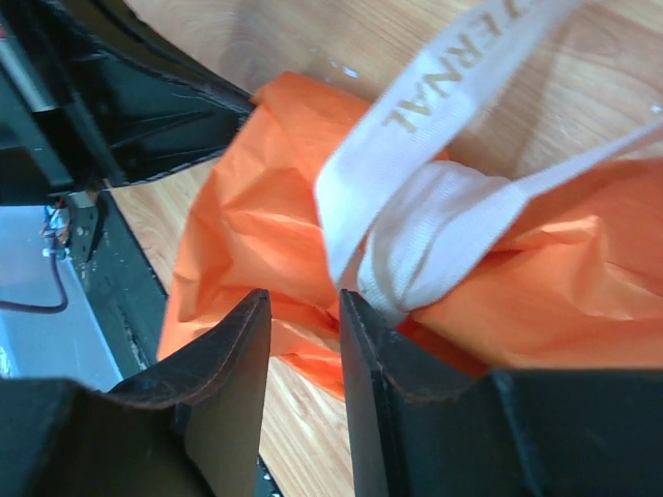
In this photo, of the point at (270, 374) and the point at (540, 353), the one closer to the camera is the point at (540, 353).
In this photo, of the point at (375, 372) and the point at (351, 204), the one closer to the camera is the point at (375, 372).
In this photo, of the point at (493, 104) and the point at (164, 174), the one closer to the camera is the point at (493, 104).
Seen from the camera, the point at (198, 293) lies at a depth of 0.179 meters.
